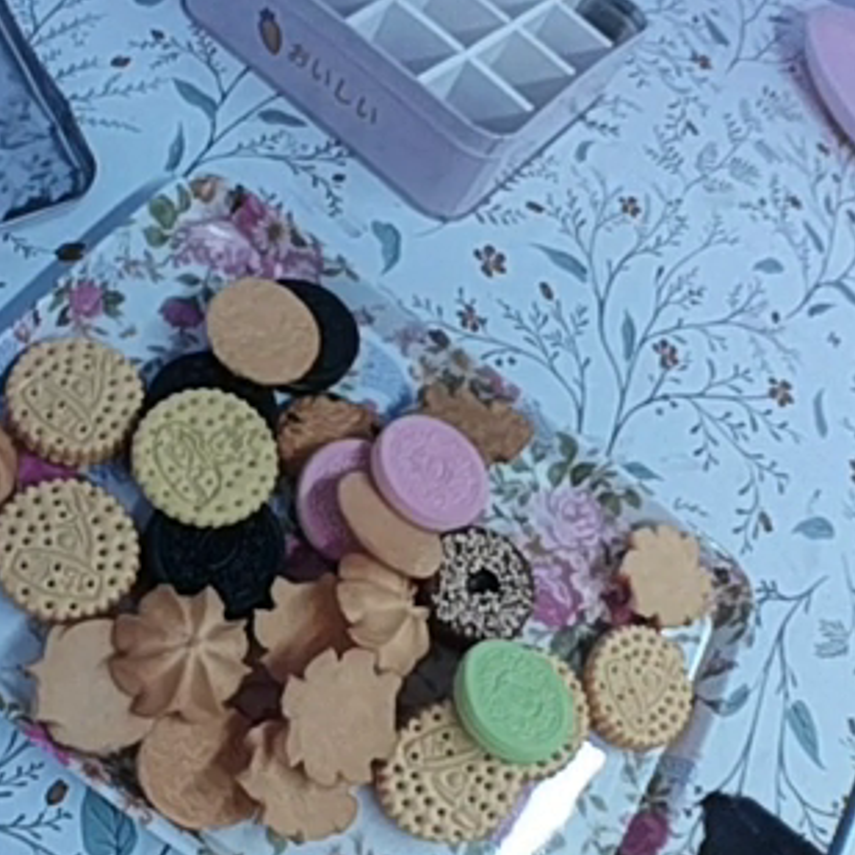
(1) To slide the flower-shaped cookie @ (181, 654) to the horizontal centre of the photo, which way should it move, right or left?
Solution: Right
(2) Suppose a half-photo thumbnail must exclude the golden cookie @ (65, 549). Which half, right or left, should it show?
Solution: Right
